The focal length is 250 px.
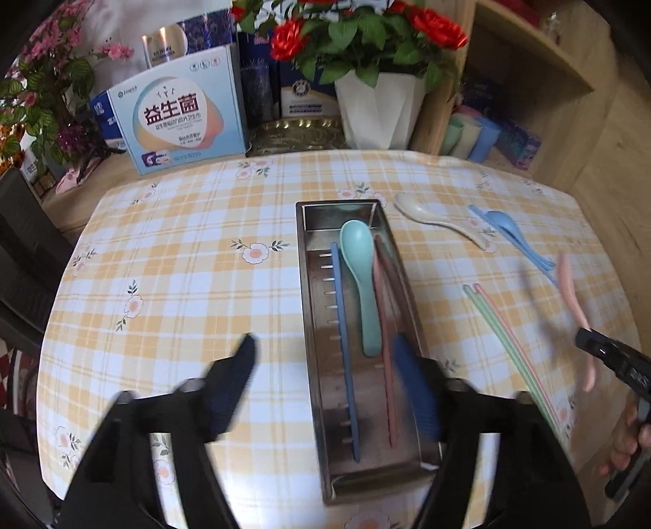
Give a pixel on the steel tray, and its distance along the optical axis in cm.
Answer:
[311, 326], 19.2 cm

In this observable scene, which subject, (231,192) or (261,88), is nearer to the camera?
(231,192)

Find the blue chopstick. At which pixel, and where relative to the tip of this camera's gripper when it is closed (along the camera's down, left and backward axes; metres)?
[346,346], offset (0.035, -0.021, -0.093)

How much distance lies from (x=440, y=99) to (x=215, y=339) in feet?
1.547

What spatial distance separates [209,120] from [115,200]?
242mm

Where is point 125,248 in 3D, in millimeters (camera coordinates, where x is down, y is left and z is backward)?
(-32, 292, -282)

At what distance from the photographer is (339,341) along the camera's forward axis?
0.742ft

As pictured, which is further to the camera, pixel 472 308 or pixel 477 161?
pixel 477 161

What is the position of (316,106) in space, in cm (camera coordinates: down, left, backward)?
(-42.3, 2.0, -54.7)

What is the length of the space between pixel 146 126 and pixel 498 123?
0.922m

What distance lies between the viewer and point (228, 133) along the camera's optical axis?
0.417 metres

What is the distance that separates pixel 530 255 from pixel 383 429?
0.337m

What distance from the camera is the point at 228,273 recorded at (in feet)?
0.868

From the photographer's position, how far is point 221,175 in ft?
1.213

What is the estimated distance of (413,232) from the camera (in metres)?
0.308

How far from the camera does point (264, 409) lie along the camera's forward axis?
7.42 inches

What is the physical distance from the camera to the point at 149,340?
0.702 ft

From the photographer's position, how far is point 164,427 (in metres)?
0.055

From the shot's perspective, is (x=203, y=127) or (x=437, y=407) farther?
(x=203, y=127)
